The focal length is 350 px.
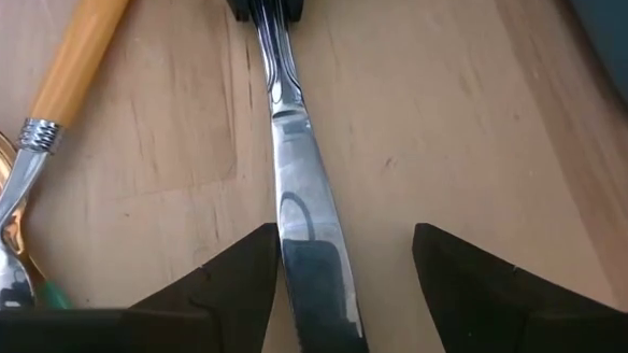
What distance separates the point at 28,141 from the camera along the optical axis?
0.360ft

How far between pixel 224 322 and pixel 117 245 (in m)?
0.069

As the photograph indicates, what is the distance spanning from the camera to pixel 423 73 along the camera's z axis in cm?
13.0

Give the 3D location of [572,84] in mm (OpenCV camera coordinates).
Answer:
(97, -35, 129)

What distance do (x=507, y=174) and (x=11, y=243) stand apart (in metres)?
0.158

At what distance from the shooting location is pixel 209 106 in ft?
0.412

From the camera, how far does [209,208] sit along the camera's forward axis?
4.53 inches

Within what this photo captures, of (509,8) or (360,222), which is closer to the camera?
(360,222)

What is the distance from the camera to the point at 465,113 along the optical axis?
0.125 metres

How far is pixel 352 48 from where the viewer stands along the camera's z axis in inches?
5.23

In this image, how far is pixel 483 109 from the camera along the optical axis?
126mm

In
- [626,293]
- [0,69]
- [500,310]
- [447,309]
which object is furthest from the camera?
[0,69]

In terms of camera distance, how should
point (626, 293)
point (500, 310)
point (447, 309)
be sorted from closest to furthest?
1. point (500, 310)
2. point (447, 309)
3. point (626, 293)

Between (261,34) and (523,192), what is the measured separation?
0.106 metres

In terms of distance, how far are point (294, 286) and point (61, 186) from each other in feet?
0.280

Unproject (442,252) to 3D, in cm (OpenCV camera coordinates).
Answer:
(3.2, 1.9, 8.7)

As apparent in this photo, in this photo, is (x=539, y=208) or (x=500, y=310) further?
(x=539, y=208)

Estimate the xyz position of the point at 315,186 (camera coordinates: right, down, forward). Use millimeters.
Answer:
(1, 3, 107)

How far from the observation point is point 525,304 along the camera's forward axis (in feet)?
0.196

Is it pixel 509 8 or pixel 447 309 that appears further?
pixel 509 8

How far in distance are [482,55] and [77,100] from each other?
0.148 metres

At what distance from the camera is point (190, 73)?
129mm

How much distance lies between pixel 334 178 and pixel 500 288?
0.208ft
